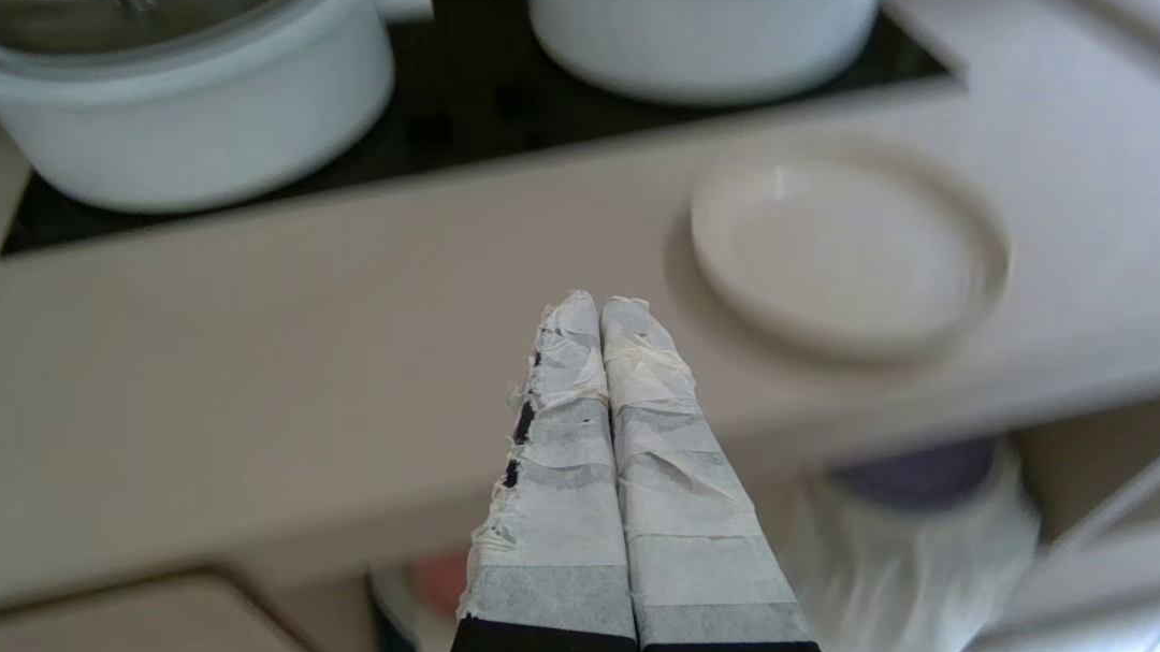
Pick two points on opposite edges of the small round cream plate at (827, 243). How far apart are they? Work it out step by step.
Physical size: about 20.8 cm
Opposite edges: (693, 211), (1004, 285)
Apparent size = sqrt((1004 - 693)^2 + (285 - 211)^2) = 320 px
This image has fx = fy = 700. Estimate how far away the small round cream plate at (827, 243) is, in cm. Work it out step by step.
Distance = focal length * physical size / apparent size = 700 * 20.8 / 320 = 45.5 cm
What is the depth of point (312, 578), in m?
0.452
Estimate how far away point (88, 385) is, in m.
0.449
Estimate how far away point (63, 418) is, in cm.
43.4
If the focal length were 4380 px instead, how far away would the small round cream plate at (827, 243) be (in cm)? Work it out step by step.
Distance = focal length * physical size / apparent size = 4380 * 20.8 / 320 = 284.7 cm
